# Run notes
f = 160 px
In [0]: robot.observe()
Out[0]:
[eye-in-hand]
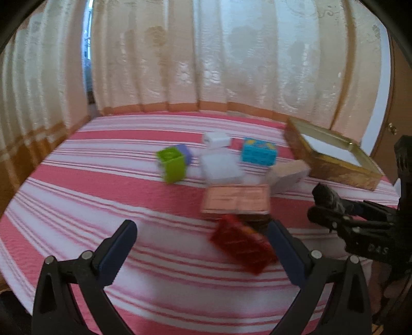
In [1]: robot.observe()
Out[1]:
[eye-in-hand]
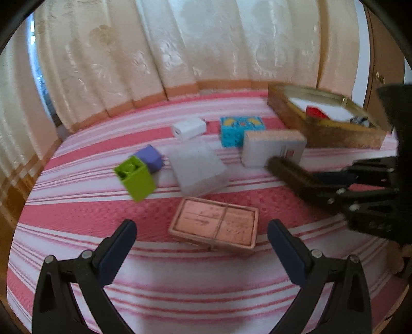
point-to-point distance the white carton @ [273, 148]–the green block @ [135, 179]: 15.6 centimeters
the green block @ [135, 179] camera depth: 15.5 centimeters
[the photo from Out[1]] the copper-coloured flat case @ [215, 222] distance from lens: 13.2 centimeters
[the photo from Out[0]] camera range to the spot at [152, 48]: 33.5 centimeters
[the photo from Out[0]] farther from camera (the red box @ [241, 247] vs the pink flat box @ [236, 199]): the pink flat box
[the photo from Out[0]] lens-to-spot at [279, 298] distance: 10.7 centimeters
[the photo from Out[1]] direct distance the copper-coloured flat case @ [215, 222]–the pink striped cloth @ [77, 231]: 18.3 centimeters
